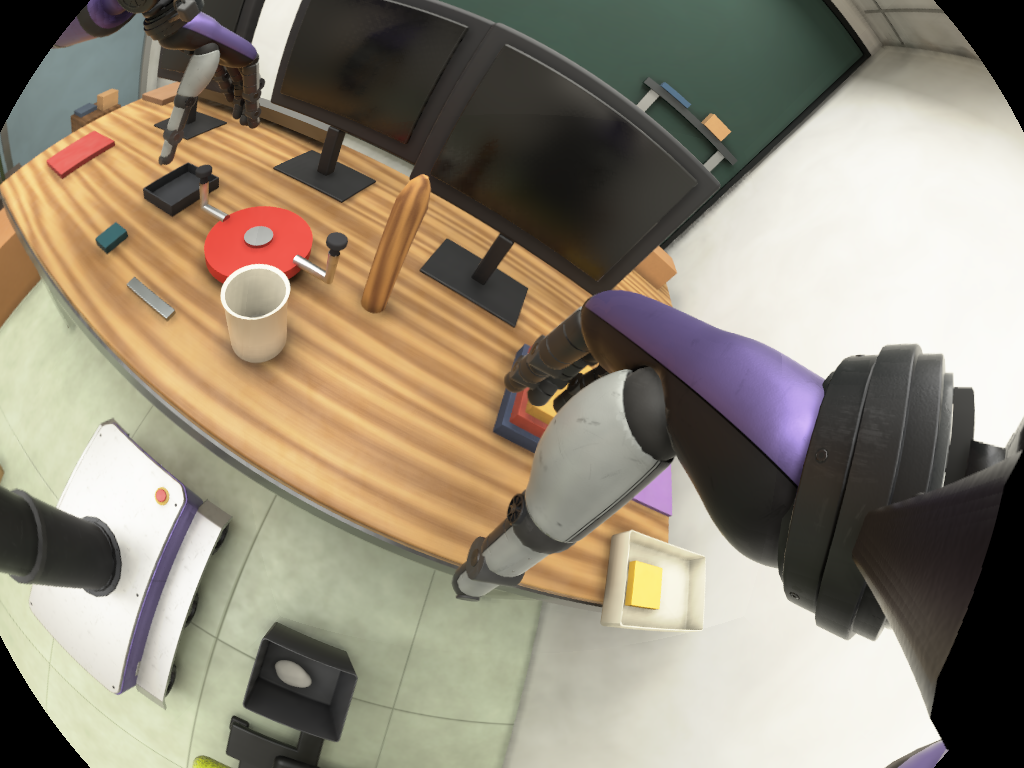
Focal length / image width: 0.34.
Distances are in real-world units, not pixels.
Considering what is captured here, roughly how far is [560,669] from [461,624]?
1.261 feet

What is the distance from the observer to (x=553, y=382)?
34.4 centimetres

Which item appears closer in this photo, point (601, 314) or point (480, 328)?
point (601, 314)

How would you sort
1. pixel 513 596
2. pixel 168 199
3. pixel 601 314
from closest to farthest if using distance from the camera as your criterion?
1. pixel 601 314
2. pixel 168 199
3. pixel 513 596

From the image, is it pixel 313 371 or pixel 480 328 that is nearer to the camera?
pixel 313 371

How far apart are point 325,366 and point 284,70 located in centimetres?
75.4

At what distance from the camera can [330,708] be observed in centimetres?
59.7

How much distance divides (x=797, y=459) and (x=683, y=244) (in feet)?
6.310

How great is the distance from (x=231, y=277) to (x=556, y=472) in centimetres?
47.3

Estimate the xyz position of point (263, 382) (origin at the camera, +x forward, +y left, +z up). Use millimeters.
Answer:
(403, 356, 2)

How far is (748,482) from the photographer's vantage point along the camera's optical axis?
0.075 meters

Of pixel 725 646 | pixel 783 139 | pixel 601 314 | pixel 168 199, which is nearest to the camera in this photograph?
pixel 601 314

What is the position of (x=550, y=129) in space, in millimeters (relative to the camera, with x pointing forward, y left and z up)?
(459, -64, 421)

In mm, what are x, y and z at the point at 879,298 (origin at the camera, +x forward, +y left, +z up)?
(515, -980, 228)

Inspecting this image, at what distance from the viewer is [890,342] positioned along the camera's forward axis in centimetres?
46.4

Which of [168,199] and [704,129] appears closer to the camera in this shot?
[168,199]

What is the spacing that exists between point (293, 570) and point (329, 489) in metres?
0.756

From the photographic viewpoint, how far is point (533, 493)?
0.155m

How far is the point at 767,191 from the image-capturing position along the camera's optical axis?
109.0 centimetres

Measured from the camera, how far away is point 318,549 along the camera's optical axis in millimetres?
893

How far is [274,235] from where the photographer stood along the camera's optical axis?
473 millimetres

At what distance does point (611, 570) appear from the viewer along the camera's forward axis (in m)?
0.539

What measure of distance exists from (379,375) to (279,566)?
32.49 inches
